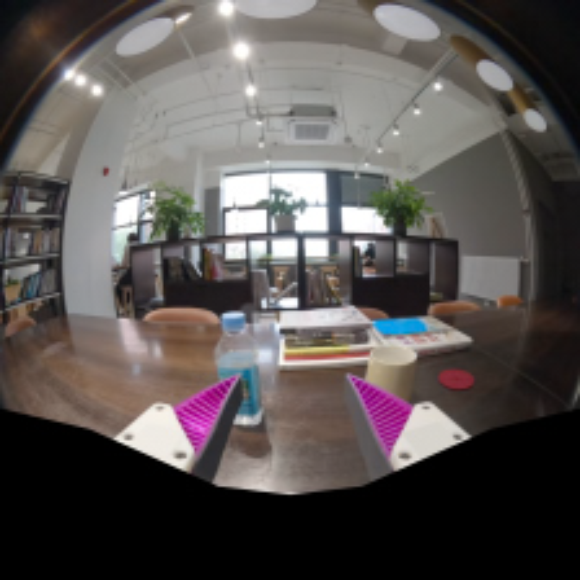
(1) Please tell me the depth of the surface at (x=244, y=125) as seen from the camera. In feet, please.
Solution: 13.1
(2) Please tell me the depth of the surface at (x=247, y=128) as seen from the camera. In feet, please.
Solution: 13.6
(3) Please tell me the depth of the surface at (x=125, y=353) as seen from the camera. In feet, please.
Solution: 1.7
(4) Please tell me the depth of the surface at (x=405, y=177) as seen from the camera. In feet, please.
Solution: 16.6
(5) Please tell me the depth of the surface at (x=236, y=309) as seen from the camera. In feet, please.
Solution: 5.5
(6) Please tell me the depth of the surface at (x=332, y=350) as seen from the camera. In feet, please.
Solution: 1.6
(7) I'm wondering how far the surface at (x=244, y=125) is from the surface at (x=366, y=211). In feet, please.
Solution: 13.3
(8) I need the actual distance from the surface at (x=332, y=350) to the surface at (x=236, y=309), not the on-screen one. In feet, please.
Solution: 4.2
